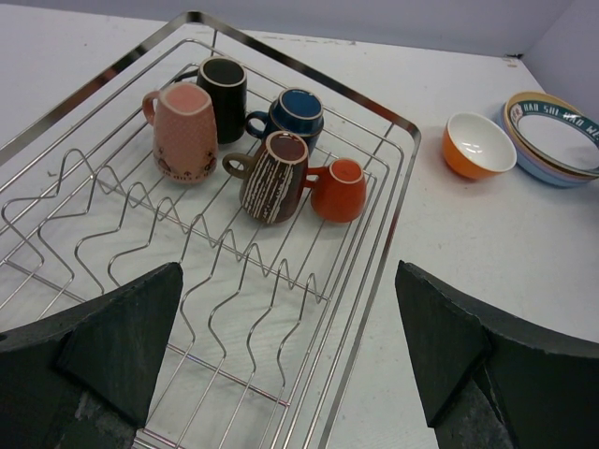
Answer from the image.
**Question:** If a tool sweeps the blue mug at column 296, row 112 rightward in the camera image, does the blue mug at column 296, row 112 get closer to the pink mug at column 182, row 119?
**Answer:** no

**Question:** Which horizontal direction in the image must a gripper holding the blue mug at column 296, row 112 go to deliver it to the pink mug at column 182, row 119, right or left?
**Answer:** left

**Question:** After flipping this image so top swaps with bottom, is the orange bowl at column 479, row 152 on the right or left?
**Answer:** right

